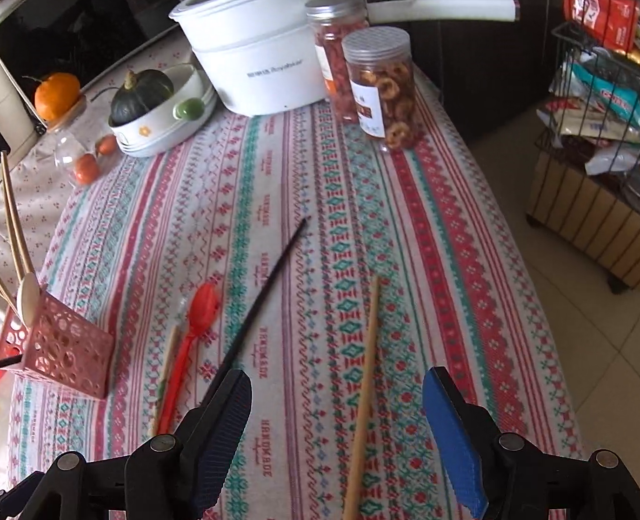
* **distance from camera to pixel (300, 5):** 0.29 m
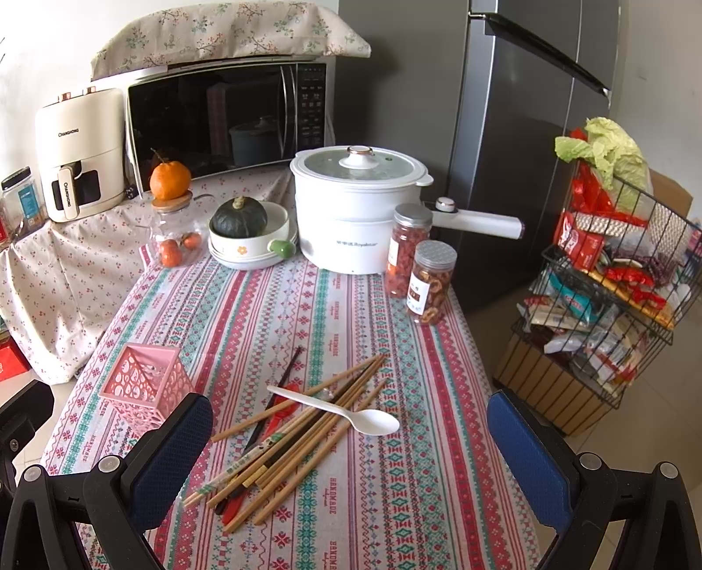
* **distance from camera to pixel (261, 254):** 0.55 m
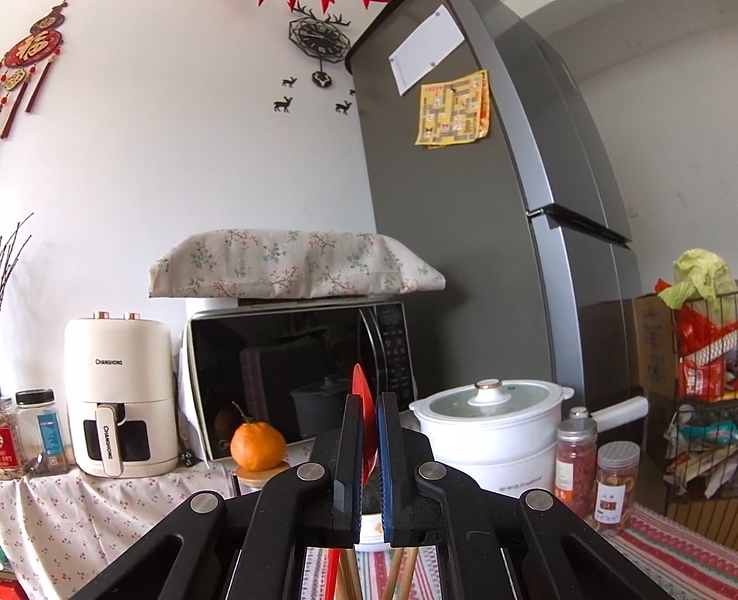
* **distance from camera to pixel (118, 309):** 0.70 m
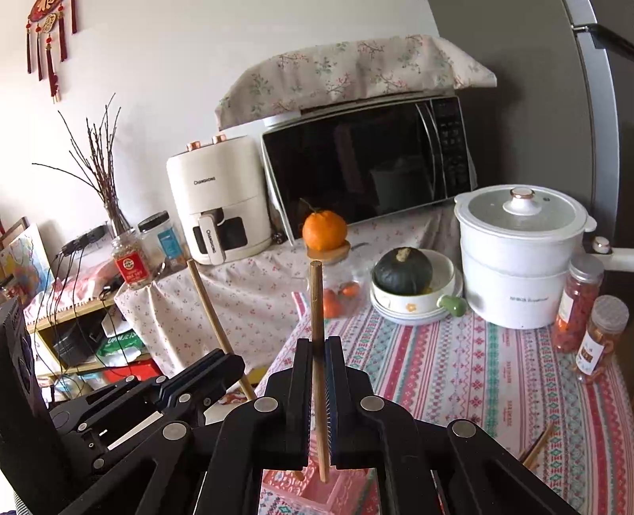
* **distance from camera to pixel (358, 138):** 0.57 m
